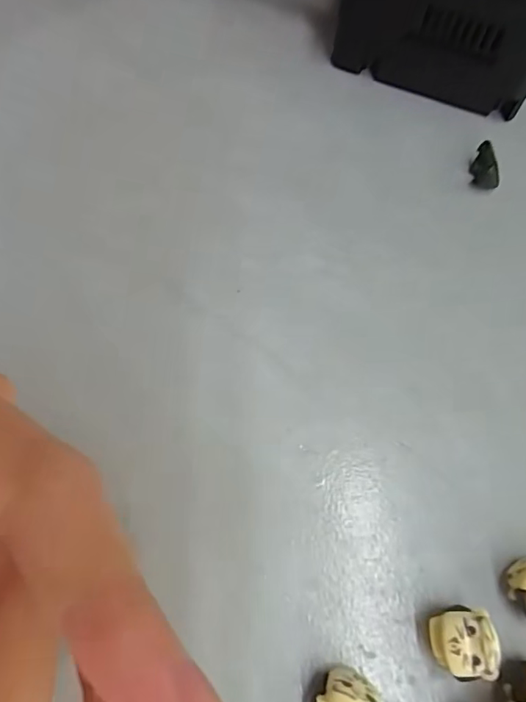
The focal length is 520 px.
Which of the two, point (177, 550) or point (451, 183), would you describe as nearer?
point (177, 550)

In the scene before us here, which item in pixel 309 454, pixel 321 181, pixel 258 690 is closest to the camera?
pixel 258 690

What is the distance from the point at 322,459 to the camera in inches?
6.08

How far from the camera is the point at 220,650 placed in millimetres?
136

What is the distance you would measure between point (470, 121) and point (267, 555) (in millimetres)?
179

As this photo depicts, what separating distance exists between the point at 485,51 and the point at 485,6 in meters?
0.015

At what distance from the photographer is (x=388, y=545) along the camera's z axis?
0.147 meters

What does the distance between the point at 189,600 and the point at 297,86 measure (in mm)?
193

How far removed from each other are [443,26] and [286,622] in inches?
7.91

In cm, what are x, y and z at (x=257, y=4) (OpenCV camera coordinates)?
(-0.2, -15.5, 23.2)

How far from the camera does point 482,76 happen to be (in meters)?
0.195

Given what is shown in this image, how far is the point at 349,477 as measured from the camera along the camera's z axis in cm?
15.2

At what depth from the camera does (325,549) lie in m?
0.146

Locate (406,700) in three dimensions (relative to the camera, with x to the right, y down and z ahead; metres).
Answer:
(0.036, 0.088, 0.133)

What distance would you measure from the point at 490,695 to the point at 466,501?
0.047 m

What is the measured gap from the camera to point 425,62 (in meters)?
0.199

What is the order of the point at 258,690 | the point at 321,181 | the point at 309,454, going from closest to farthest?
the point at 258,690
the point at 309,454
the point at 321,181

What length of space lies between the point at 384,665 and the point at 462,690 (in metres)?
0.020

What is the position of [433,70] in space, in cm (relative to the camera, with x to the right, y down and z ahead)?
(6.5, -10.8, 20.0)

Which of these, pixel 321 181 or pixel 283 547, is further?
pixel 321 181

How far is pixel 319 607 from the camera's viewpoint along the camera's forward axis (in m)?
0.141

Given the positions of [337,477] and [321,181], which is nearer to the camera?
[337,477]

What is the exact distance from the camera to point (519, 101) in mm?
198
